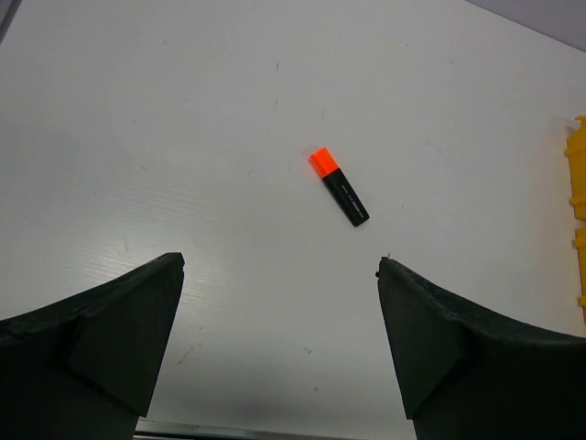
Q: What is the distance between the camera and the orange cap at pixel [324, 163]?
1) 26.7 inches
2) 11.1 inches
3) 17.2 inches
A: 3
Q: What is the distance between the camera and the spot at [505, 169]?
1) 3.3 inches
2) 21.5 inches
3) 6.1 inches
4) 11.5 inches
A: 2
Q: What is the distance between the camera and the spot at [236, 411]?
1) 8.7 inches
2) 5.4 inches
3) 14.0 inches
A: 3
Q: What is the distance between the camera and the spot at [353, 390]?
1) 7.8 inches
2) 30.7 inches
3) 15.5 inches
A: 3
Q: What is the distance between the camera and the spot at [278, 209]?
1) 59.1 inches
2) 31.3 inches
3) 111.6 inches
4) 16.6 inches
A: 4
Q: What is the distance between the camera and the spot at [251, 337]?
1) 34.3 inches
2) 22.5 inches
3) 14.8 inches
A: 3
